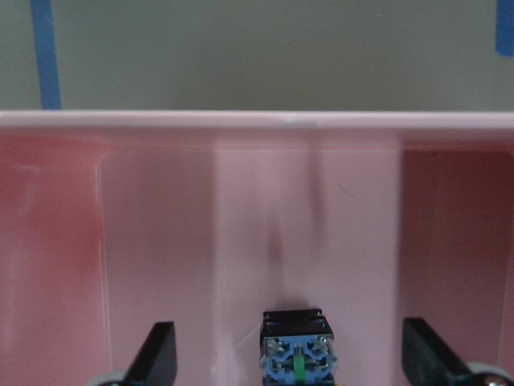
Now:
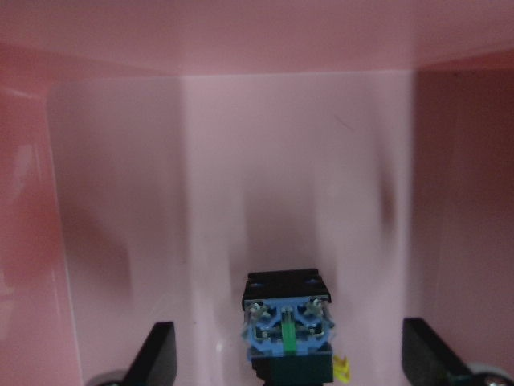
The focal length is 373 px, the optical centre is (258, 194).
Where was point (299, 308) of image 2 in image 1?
[308, 344]
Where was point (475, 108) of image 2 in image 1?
[449, 181]
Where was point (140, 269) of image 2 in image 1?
[171, 307]
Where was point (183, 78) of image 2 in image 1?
[216, 151]
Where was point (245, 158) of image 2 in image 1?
[263, 216]
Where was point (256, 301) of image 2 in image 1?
[273, 338]
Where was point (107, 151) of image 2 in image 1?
[149, 208]
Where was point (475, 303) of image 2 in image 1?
[451, 340]
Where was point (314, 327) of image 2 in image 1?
[320, 360]
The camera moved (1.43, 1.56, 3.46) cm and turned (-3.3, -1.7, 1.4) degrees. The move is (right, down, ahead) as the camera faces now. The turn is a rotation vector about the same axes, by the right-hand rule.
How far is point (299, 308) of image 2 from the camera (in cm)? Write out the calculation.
Match in image 1: (308, 344)
Lens distortion: small
Corrected for the turn = (308, 344) rotated by (3.3, 1.7, -1.4) degrees = (321, 319)
Disparity in x = 321 - 299 = 22 px
Pixels from centre = 321 - 258 = 63 px
Depth = (focal length · move right - pixels from centre · move ahead) / disparity = (373 · 1.43 - 63 · 3.46) / 22 = (533.39 - 217.98) / 22 = 315.41 / 22 = 14.3 cm
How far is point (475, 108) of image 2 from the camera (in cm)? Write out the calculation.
Match in image 1: (449, 181)
Lens distortion: small
Corrected for the turn = (449, 181) rotated by (3.3, 1.7, -1.4) degrees = (463, 154)
Disparity in y = 154 - 108 = 46 px
Pixels from centre = 154 - 194 = -40 px
Depth = (focal length · move down - pixels from centre · move ahead) / disparity = (373 · 1.56 - (-40) · 3.46) / 46 = (581.88 - (-138.4)) / 46 = 720.28 / 46 = 15.7 cm
